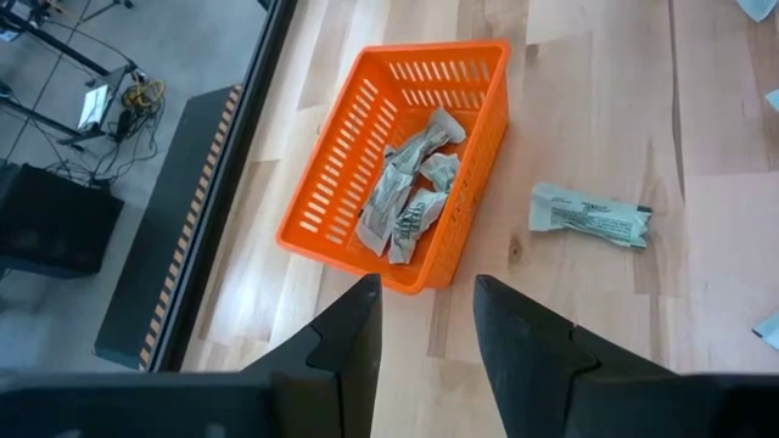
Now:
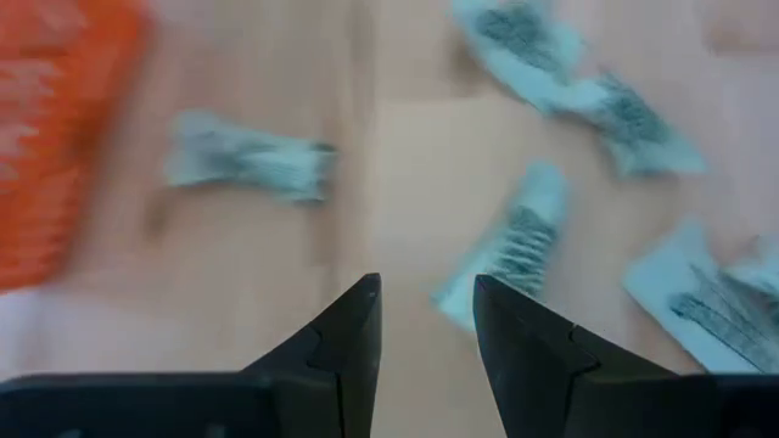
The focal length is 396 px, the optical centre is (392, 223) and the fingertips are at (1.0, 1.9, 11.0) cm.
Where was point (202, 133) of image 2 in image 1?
[551, 197]
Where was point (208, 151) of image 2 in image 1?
[556, 209]
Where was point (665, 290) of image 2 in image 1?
out of view
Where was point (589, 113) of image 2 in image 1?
out of view
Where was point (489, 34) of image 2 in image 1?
out of view
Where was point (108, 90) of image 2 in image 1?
[486, 169]
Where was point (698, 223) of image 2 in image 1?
out of view
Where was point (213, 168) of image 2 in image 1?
[559, 221]
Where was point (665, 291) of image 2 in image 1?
out of view
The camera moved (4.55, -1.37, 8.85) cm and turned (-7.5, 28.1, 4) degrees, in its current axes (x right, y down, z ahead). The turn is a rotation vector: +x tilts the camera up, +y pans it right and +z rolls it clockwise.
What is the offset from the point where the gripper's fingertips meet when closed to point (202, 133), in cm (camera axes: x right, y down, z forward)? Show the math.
In image 1: (551, 197)
Lens distortion: small
With the camera's turn undone = (551, 197) rotated by (7.5, -28.1, -4) degrees = (346, 143)
Disparity in x = 346 - 202 = 144 px
Pixels from centre = 346 - 392 = -46 px
Depth = (focal length × move right - pixels from centre × move ahead) / disparity = (396 × 4.55 - (-46) × 8.85) / 144 = (1801.8 - (-407.1)) / 144 = 2208.9 / 144 = 15.3 cm
Right of the camera = (x - centre x) × depth / focal length = (202 - 392) × 15.3 / 396 = -7.3 cm
Down from the camera = (y - centre y) × depth / focal length = (133 - 223) × 15.3 / 396 = -3.5 cm
Offset = (right, down, depth) - fingertips = (-7.3, -3.5, 15.3) - (1.0, 1.9, 11.0) = (-8.3, -5.4, 4.3) cm
Would closing now pinch that exact spot? no
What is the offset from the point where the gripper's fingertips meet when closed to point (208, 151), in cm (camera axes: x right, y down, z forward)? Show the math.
In image 1: (556, 209)
Lens distortion: small
With the camera's turn undone = (556, 209) rotated by (7.5, -28.1, -4) degrees = (351, 154)
Disparity in x = 351 - 208 = 143 px
Pixels from centre = 351 - 392 = -41 px
Depth = (focal length × move right - pixels from centre × move ahead) / disparity = (396 × 4.55 - (-41) × 8.85) / 143 = (1801.8 - (-362.85)) / 143 = 2164.65 / 143 = 15.1 cm
Right of the camera = (x - centre x) × depth / focal length = (208 - 392) × 15.1 / 396 = -7.0 cm
Down from the camera = (y - centre y) × depth / focal length = (151 - 223) × 15.1 / 396 = -2.7 cm
Offset = (right, down, depth) - fingertips = (-7.0, -2.7, 15.1) - (1.0, 1.9, 11.0) = (-8.0, -4.6, 4.1) cm
Would closing now pinch that exact spot? no
